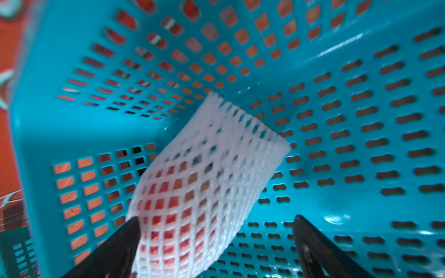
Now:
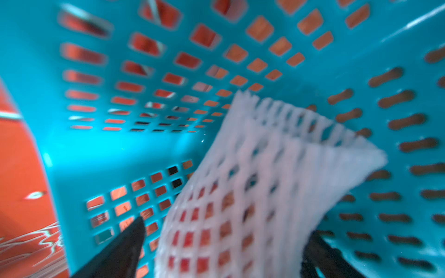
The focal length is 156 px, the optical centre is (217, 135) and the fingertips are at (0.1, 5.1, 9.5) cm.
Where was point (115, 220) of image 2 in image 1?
[80, 185]
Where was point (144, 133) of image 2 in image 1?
[118, 113]
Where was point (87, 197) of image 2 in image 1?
[55, 162]
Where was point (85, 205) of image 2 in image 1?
[52, 169]
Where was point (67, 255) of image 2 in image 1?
[28, 211]
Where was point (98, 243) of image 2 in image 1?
[62, 203]
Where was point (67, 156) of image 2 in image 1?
[41, 121]
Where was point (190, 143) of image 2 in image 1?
[154, 129]
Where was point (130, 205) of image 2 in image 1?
[95, 174]
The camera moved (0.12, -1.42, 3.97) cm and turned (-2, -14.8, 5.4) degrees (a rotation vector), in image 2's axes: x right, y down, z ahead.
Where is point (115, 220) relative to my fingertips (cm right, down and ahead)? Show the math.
In image 1: (80, 185)
Lens distortion: small
With the camera's turn undone = (80, 185) rotated by (2, 14.8, -5.4) degrees = (144, 181)
Disparity in y = 181 - 220 = -39 px
Pixels from centre = 181 - 135 = 46 px
Depth = (focal length · move down - pixels from centre · move ahead) / disparity = (156 · (-1.42) - 46 · 3.97) / (-39) = (-221.52 - 182.62) / (-39) = -404.14 / (-39) = 10.4 cm
Right of the camera ≈ -6.8 cm
Down from the camera ≈ 5.3 cm
Offset = (right, down, depth) - fingertips = (-6.8, 5.3, 10.4) - (0.1, 5.1, 9.5) = (-6.9, 0.2, 0.9) cm
Would closing now pinch that exact spot? no
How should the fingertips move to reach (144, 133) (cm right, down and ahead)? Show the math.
In image 1: (118, 113)
Lens distortion: small
With the camera's turn undone = (118, 113) rotated by (2, 14.8, -5.4) degrees = (166, 117)
Disparity in x = 166 - 144 = 22 px
Pixels from centre = 166 - 217 = -51 px
Depth = (focal length · move right - pixels from centre · move ahead) / disparity = (156 · 0.12 - (-51) · 3.97) / 22 = (18.72 - (-202.47)) / 22 = 221.19 / 22 = 10.1 cm
Right of the camera = (x - centre x) · depth / focal length = (144 - 217) · 10.1 / 156 = -4.7 cm
Down from the camera = (y - centre y) · depth / focal length = (133 - 135) · 10.1 / 156 = -0.1 cm
Offset = (right, down, depth) - fingertips = (-4.7, -0.1, 10.1) - (0.1, 5.1, 9.5) = (-4.8, -5.2, 0.6) cm
Would closing now pinch that exact spot? no
